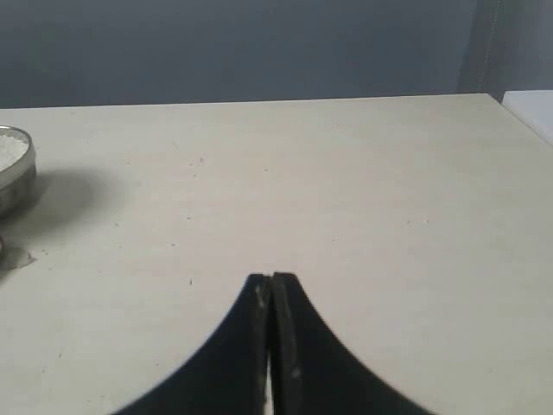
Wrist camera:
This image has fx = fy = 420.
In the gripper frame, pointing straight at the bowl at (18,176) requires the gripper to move down.
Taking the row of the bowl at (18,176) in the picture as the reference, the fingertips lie below it.
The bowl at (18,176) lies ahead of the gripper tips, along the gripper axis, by 28.7 cm.
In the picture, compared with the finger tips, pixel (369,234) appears higher.
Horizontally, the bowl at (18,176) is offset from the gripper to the left.
